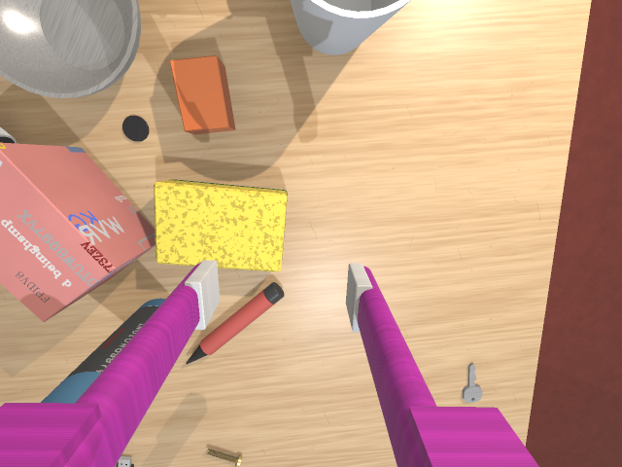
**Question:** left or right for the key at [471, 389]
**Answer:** Right.

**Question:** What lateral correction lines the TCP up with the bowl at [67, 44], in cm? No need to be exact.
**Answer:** Left: 17 centimetres.

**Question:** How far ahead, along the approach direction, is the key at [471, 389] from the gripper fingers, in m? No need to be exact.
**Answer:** 0.12 metres.

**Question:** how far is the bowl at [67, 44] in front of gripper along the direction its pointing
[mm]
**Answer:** 128 millimetres.

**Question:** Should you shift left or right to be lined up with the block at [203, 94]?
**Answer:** Left.

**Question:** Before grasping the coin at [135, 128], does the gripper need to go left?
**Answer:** Yes.

